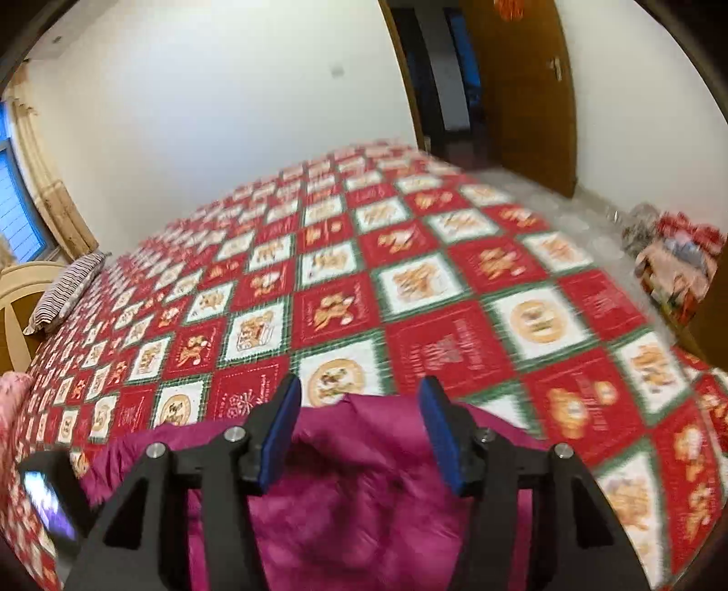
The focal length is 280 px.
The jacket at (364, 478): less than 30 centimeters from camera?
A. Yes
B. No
A
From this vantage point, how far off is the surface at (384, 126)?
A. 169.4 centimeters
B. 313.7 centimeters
A
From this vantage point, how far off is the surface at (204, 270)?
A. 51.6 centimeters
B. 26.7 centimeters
A
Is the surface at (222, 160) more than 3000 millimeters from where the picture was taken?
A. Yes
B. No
B
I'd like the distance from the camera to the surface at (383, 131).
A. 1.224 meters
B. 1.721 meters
B
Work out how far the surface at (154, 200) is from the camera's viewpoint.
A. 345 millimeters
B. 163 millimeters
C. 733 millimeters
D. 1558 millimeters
D
